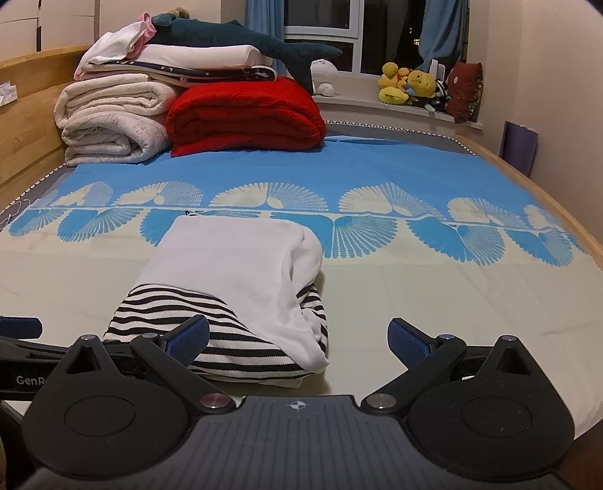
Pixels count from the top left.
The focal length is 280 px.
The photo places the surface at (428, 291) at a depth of 43.1 cm.
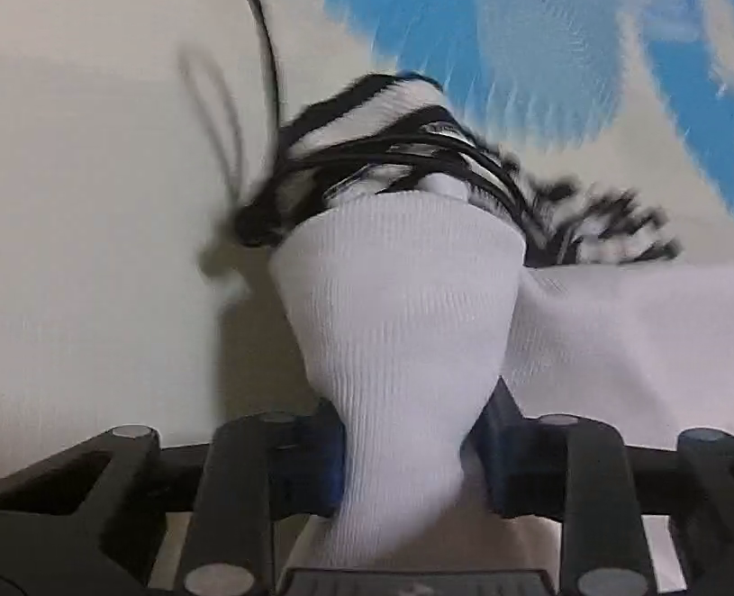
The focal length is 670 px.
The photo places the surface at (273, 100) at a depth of 22.2 cm.
